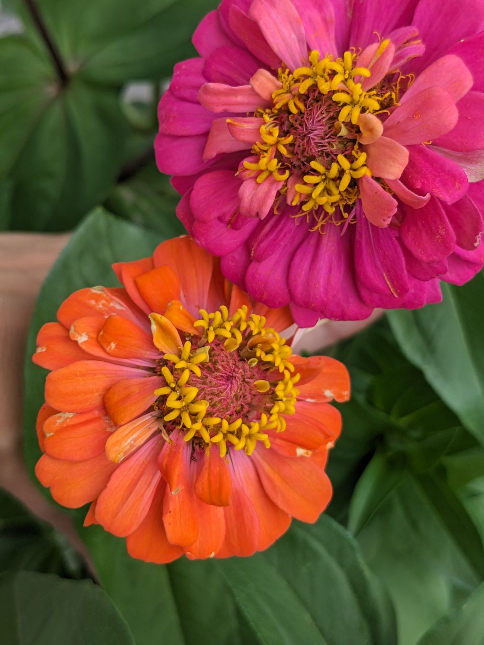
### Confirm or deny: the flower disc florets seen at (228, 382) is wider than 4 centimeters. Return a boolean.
False

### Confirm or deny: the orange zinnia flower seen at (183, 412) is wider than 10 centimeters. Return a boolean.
False

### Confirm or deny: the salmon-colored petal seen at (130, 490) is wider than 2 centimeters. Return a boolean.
False

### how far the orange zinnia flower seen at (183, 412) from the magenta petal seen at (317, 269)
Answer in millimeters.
That's roughly 38 millimeters.

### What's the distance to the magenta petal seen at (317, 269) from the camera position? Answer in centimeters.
Roughly 14.6 centimeters.

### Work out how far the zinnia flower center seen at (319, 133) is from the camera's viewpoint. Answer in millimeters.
Roughly 139 millimeters.

